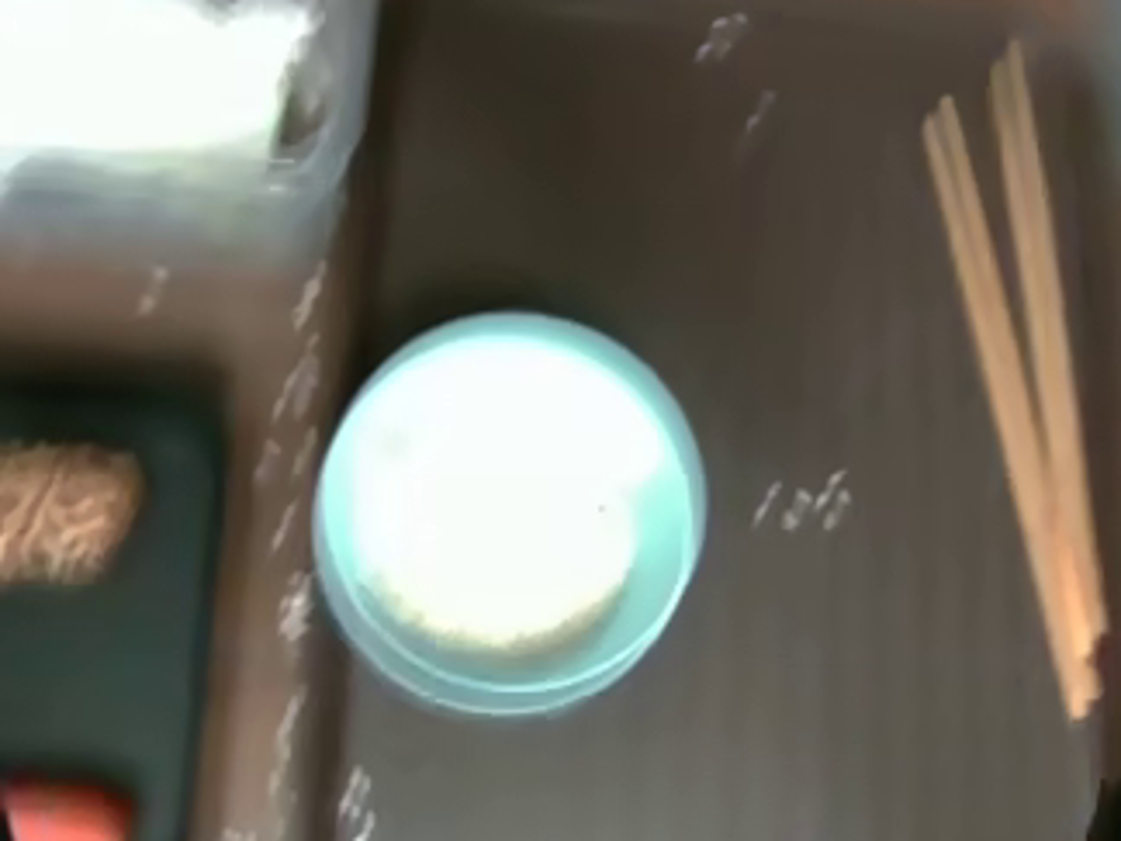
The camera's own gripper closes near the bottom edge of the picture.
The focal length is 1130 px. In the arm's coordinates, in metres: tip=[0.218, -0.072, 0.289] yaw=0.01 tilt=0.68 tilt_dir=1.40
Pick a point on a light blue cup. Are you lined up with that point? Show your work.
Light blue cup: pixel (465, 680)
Where the gripper would land if lowered straight down: (424, 714)
Error right in the picture ≈ 0.012 m
Error up in the picture ≈ 0.011 m
Picture right, in the arm's axes = (cos(yaw), sin(yaw)) = (cos(0.01), sin(0.01)) = (1.000, 0.010)
Picture up, in the arm's axes = (-sin(yaw), cos(yaw)) = (-0.010, 1.000)
Move = error right × picture right + error up × picture up = 0.012 × (1.000, 0.010) + 0.011 × (-0.010, 1.000) = (0.012, 0.011) m
Target = tip + move = (0.218, -0.072) + (0.012, 0.011) = (0.230, -0.061) m
Distance to move = √(0.012² + 0.011²) = 0.016 m
Lined up (within 0.02 m)? 0.016 < 0.02, so yes
